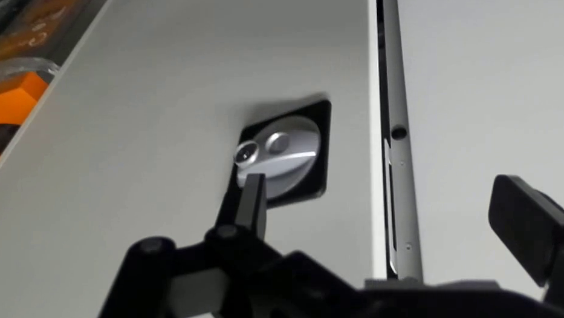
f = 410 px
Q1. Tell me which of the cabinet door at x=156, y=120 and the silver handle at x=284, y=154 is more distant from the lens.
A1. the cabinet door

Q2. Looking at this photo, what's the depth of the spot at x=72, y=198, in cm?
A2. around 47.9cm

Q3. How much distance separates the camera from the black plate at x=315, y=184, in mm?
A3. around 282mm

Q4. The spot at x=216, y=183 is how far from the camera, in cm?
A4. around 35.2cm

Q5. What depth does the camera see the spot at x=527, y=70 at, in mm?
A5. around 343mm

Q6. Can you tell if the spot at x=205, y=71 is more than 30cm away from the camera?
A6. yes

